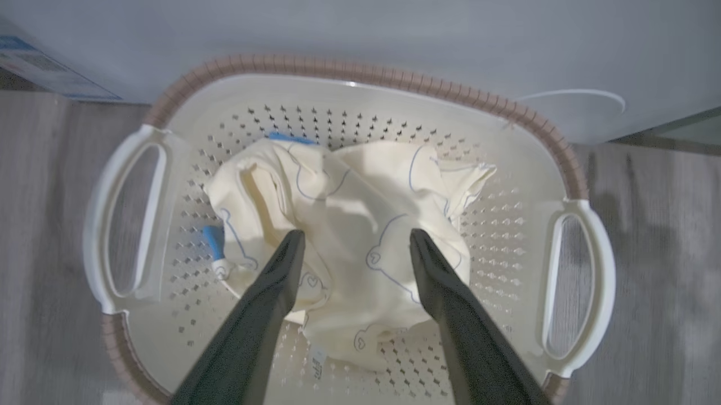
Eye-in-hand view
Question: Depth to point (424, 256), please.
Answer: 8.6 centimetres.

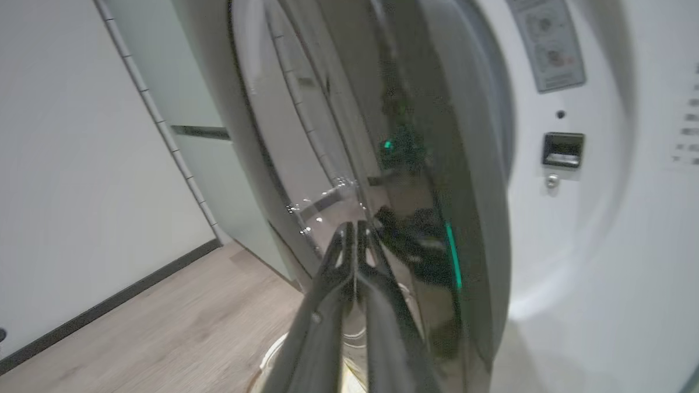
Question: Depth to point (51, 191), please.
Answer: 93.0 centimetres.

